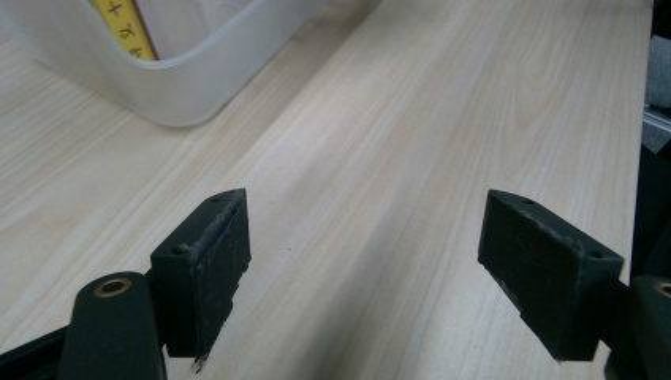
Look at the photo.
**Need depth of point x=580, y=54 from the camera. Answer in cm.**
About 25.2 cm from the camera.

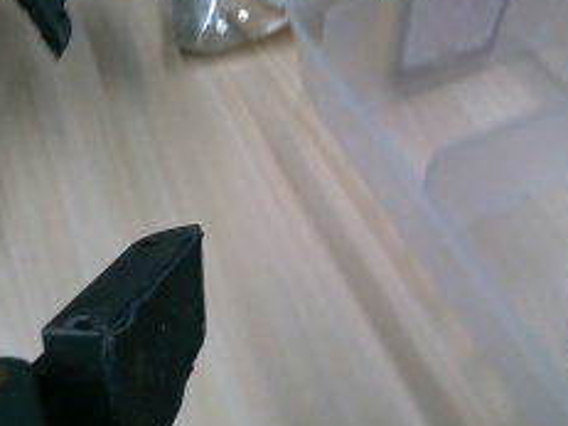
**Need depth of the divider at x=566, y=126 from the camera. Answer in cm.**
About 19.2 cm from the camera.

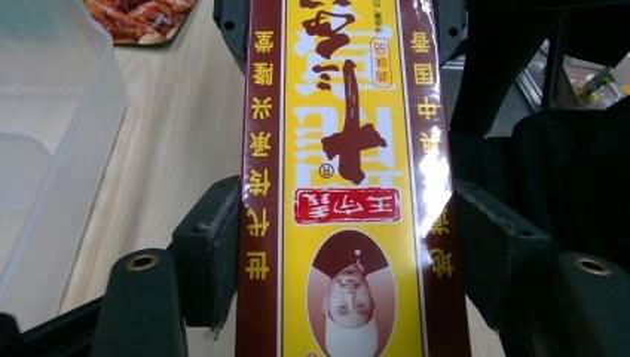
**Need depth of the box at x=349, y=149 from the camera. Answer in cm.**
About 8.8 cm from the camera.

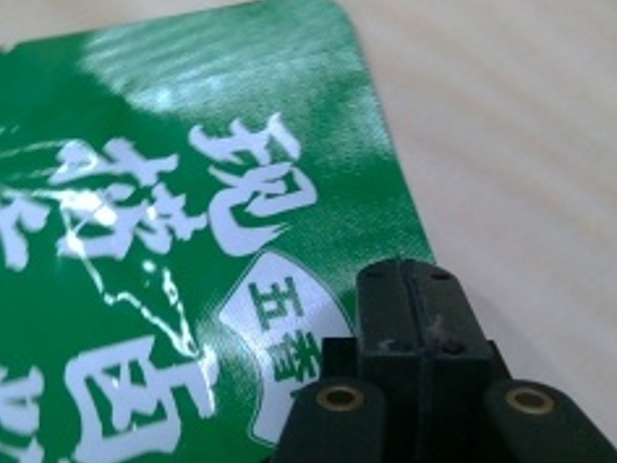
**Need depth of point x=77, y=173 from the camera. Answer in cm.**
About 12.0 cm from the camera.

